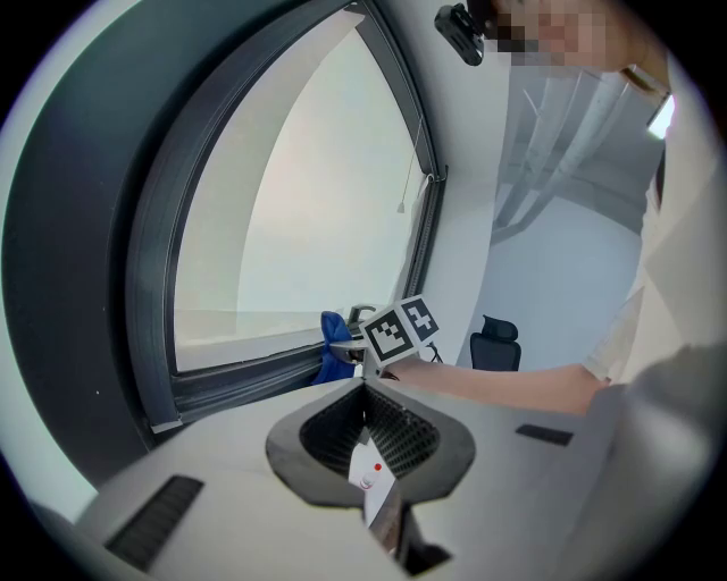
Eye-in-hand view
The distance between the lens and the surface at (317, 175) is 26.1 centimetres.
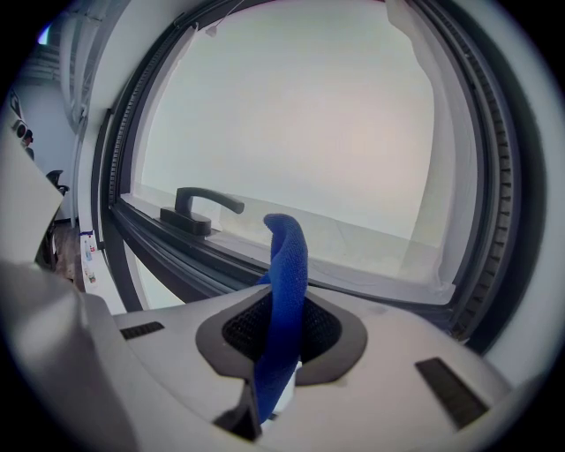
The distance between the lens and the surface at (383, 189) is 12.6 centimetres.
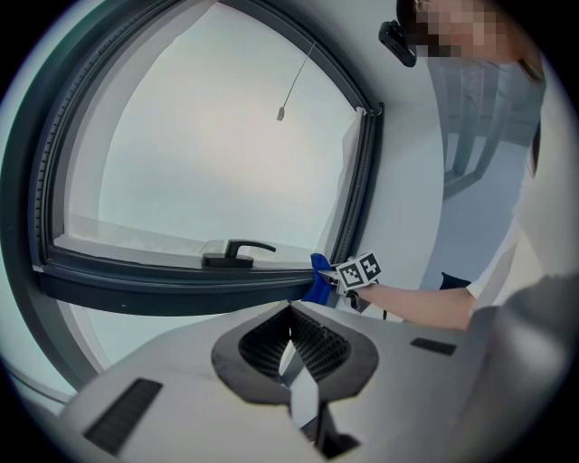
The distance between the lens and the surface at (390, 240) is 41.8 centimetres.
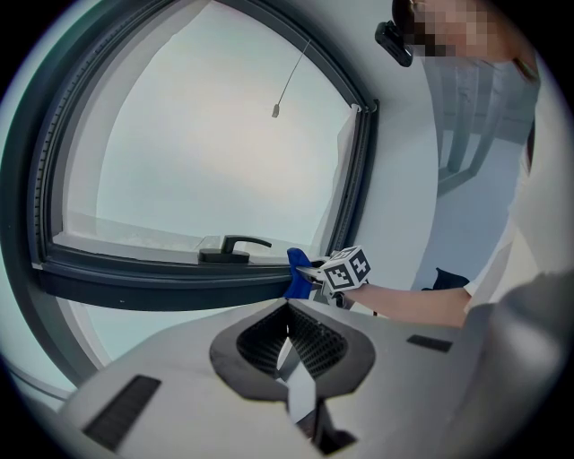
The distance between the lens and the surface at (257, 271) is 32.3 centimetres.
